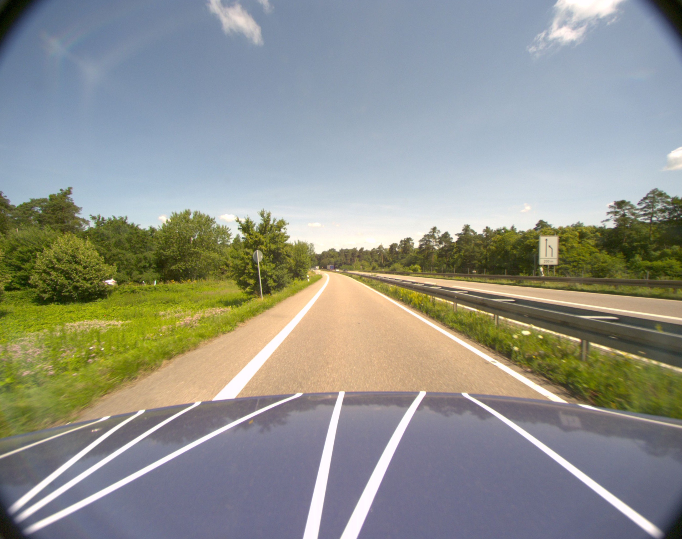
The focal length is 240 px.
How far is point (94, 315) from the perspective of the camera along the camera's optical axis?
17.0 metres

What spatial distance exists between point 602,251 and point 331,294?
77.7 metres

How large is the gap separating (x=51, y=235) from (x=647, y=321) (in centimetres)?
6185

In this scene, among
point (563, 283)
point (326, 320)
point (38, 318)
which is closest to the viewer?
point (326, 320)

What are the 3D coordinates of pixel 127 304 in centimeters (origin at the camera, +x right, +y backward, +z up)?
(-1887, -2105, -286)

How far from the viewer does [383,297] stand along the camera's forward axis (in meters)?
13.4

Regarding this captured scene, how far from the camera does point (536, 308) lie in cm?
895

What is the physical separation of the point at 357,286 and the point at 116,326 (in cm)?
1684

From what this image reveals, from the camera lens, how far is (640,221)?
6128cm

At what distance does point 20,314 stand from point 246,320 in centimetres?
2365

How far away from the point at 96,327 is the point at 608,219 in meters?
102

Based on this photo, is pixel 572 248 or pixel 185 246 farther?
pixel 572 248

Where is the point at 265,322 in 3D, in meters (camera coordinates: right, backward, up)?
(-2.56, -8.01, -1.69)

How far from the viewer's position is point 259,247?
1791 centimetres

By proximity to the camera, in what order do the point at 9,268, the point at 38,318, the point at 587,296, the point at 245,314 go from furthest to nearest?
the point at 9,268, the point at 38,318, the point at 587,296, the point at 245,314

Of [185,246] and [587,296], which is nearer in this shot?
[587,296]

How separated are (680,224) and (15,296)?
121345mm

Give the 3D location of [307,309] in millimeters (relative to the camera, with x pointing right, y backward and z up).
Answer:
(-1550, -10751, -1669)

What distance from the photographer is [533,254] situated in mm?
65480

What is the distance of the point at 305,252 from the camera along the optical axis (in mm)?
35149

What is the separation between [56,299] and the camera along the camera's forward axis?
2263 cm

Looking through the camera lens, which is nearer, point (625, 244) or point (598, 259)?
point (598, 259)

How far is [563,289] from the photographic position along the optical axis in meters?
13.9
